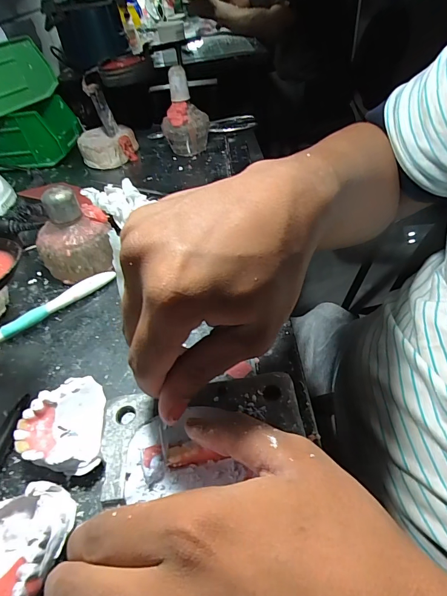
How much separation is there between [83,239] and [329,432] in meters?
0.321

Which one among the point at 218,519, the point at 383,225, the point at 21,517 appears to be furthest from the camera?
the point at 383,225

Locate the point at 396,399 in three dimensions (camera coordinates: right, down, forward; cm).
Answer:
(13.5, 7.9, 27.8)

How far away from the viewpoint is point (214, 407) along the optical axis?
0.211 meters

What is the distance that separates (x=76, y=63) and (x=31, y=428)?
109.4cm

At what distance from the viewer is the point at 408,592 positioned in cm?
11.2

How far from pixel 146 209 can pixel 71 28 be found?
1.064 m

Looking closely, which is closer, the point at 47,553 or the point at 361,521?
the point at 361,521

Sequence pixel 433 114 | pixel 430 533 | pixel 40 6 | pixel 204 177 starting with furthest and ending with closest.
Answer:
pixel 40 6
pixel 204 177
pixel 433 114
pixel 430 533

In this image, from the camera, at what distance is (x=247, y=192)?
17.5 centimetres

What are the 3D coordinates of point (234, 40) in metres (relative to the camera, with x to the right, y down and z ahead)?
(0.035, -0.844, 1.167)

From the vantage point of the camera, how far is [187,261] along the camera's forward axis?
14.8 cm

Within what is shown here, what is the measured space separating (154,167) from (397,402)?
1.534 ft

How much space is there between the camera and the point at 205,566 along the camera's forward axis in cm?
11.6

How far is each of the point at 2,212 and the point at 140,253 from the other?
41.1 cm

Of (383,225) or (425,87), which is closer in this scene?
(425,87)

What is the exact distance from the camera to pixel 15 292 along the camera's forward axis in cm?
36.8

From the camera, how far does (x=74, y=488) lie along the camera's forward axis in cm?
22.5

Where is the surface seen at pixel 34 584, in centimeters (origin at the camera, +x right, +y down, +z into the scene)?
(-9.4, 14.2, 17.6)

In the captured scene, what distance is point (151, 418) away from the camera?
211 millimetres

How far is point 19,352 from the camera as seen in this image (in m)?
0.310

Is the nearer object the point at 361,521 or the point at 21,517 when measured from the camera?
the point at 361,521

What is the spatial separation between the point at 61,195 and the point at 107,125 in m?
0.292
